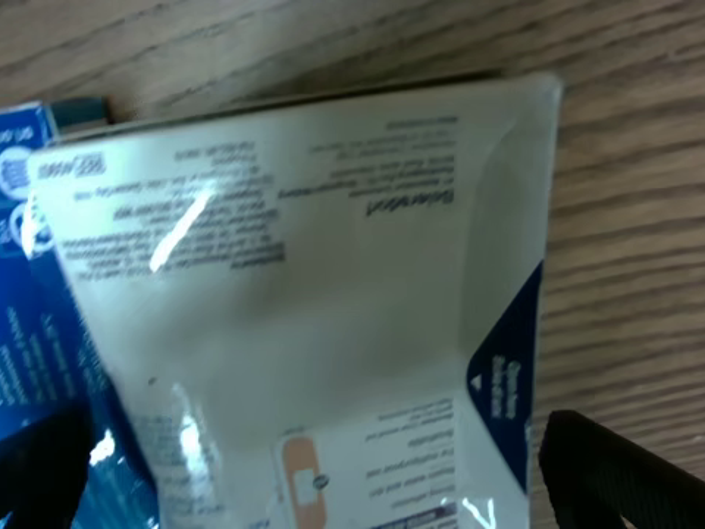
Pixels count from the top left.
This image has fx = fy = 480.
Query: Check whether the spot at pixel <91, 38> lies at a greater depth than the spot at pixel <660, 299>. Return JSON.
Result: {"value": false}
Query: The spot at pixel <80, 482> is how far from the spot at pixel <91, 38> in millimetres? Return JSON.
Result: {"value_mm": 91}
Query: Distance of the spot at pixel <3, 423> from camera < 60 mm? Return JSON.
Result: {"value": false}
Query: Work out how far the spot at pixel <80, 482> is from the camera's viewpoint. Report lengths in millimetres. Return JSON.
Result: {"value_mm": 88}
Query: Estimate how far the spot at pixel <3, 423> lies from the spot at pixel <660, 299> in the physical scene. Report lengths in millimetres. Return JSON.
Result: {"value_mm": 160}
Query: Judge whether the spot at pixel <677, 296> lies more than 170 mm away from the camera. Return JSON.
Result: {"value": false}
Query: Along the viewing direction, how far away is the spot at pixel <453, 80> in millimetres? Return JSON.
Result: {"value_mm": 105}
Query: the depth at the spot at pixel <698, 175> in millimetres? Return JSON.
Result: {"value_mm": 119}
